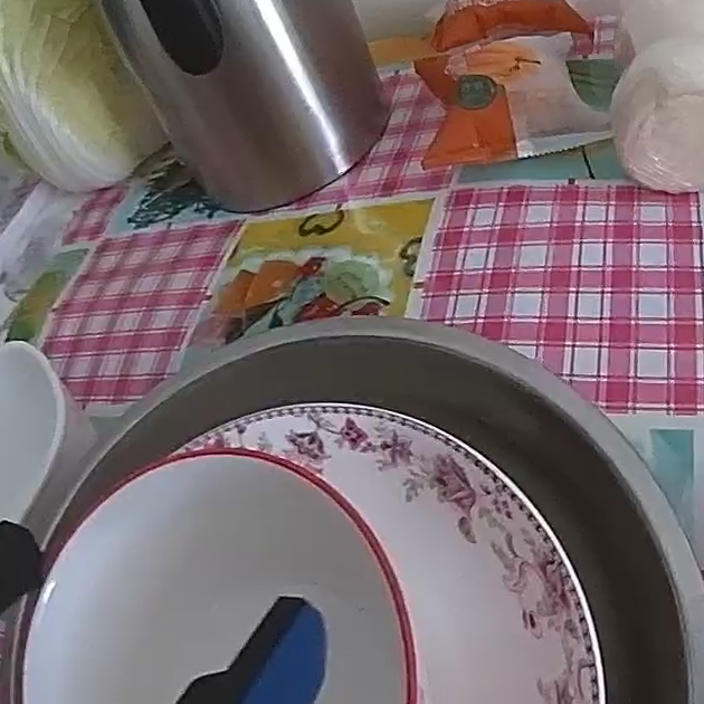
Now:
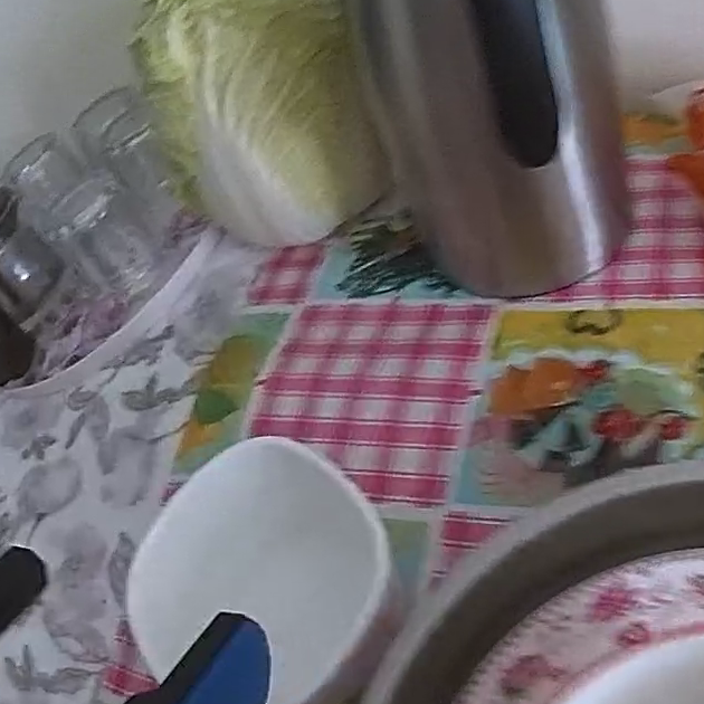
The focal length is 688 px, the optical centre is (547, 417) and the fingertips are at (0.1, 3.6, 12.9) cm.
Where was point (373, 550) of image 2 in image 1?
[54, 431]
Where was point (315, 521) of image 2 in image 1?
[24, 411]
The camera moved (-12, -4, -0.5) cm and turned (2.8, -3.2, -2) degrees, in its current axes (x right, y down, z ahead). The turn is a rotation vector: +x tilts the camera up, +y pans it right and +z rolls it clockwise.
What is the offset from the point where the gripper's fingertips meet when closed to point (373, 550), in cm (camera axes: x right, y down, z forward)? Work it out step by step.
Same point in image 1: (54, 431)
Lens distortion: too large to triangulate
Depth by eye ~ 23.6 cm
Right of the camera ~ -6.2 cm
Down from the camera ~ 4.7 cm
Offset = (right, down, depth) - fingertips = (-6.2, 4.7, 23.6) - (0.1, 3.6, 12.9) = (-6.3, 1.1, 10.7) cm
Between the fingers? no
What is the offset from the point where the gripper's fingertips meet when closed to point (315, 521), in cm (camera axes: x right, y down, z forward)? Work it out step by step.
Same point in image 1: (24, 411)
Lens distortion: too large to triangulate
Depth by eye ~ 29.4 cm
Right of the camera ~ -10.4 cm
Down from the camera ~ 4.7 cm
Offset = (right, down, depth) - fingertips = (-10.4, 4.7, 29.4) - (0.1, 3.6, 12.9) = (-10.5, 1.1, 16.5) cm
Between the fingers? no
